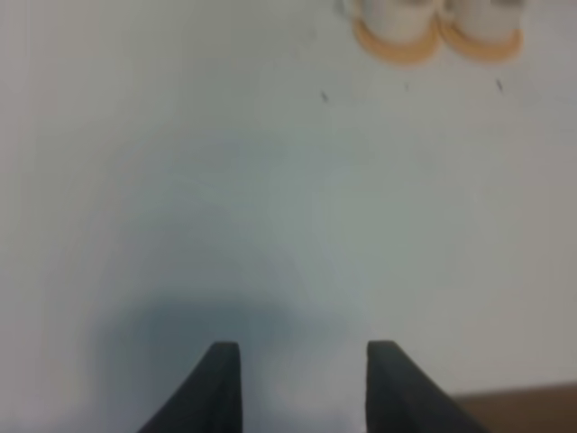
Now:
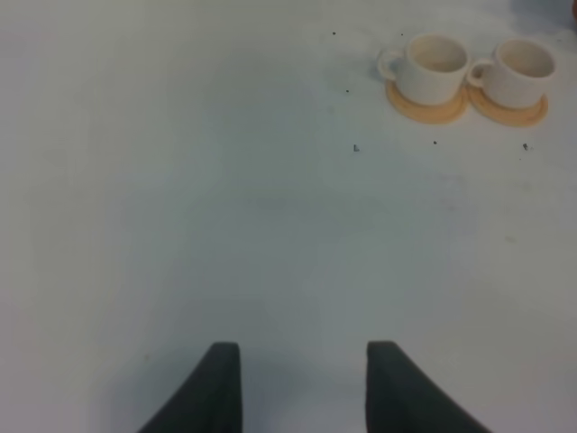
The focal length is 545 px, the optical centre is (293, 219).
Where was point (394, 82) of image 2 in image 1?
[361, 20]
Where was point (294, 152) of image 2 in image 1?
[259, 103]
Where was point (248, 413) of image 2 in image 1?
hidden
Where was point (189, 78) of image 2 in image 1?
[141, 24]
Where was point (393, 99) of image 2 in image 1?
[362, 39]
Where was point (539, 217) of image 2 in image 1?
[515, 158]
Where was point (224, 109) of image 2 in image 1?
[181, 58]
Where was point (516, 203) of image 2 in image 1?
[491, 145]
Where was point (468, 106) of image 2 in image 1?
[440, 43]
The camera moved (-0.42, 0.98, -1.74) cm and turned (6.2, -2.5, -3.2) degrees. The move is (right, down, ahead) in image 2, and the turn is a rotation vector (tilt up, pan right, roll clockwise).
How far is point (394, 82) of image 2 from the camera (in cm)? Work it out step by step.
In image 1: (361, 20)
Lens distortion: small
With the camera's turn undone = (361, 20) rotated by (-6.2, 2.5, 3.2) degrees = (392, 88)
Disparity in y = 88 - 82 = 6 px, too small to triangulate
Estimated depth ~ 47.7 cm
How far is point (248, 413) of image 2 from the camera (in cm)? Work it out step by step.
In image 1: hidden, so can't triangulate
Estimated depth ~ 30.9 cm
